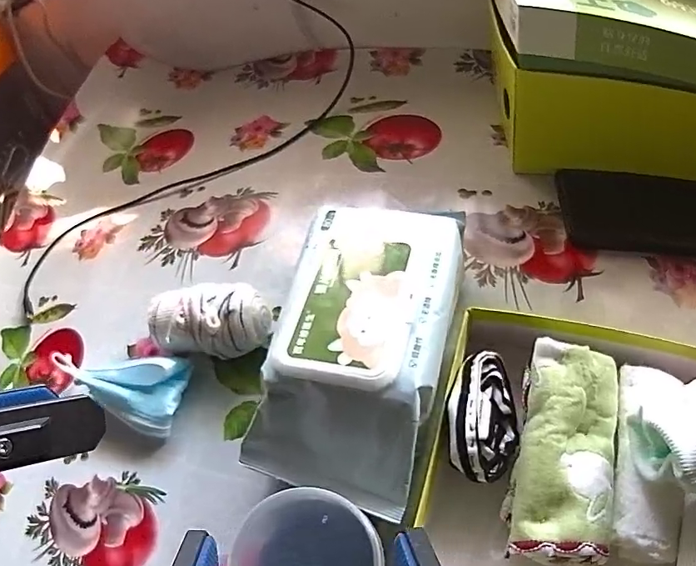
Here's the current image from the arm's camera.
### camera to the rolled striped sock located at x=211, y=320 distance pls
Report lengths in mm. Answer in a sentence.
The range from the camera to the rolled striped sock located at x=211, y=320 is 310 millimetres.

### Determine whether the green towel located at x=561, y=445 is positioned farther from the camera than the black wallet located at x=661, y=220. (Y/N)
N

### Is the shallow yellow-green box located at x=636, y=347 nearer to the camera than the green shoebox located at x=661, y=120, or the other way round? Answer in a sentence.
Checking the green shoebox located at x=661, y=120 against the shallow yellow-green box located at x=636, y=347, the one with less depth is the shallow yellow-green box.

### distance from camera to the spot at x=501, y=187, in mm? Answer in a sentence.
Looking through the camera, the spot at x=501, y=187 is about 386 millimetres away.

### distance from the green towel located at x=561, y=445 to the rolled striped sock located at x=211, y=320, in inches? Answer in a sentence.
The distance from the green towel located at x=561, y=445 to the rolled striped sock located at x=211, y=320 is 8 inches.

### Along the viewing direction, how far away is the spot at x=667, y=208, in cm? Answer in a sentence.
From the lens, the spot at x=667, y=208 is about 34 centimetres away.

